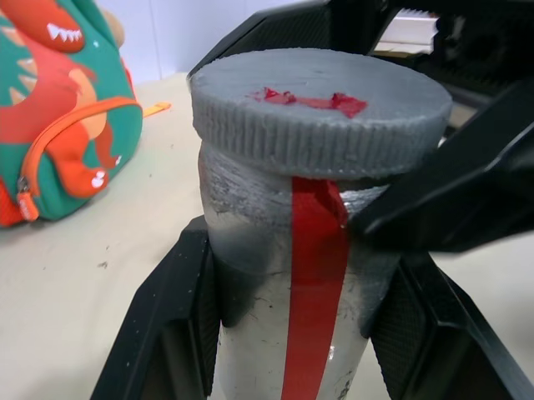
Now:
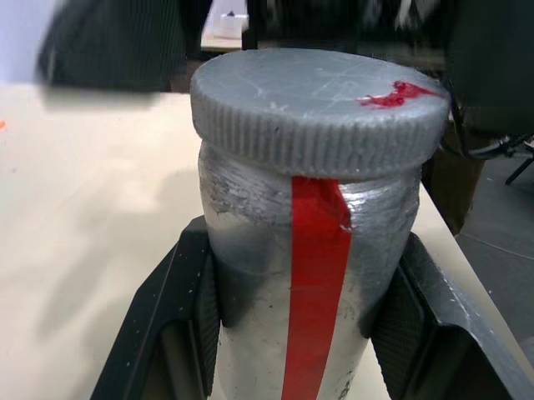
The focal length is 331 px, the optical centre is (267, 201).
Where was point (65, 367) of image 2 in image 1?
hidden
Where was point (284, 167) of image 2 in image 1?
moved
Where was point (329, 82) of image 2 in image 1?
moved
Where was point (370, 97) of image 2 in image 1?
moved
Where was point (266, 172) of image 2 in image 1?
moved
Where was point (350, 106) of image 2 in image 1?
moved
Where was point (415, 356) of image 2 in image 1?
on the gripper
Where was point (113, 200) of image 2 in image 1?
hidden
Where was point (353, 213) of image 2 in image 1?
moved
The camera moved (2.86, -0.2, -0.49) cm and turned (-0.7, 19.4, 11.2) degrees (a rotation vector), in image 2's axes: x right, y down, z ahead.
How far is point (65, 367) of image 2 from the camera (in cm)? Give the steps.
In image 1: hidden, so can't triangulate
Estimated depth: about 19.9 cm
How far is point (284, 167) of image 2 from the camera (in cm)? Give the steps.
In image 1: it moved, so can't triangulate
Estimated depth: about 5.3 cm
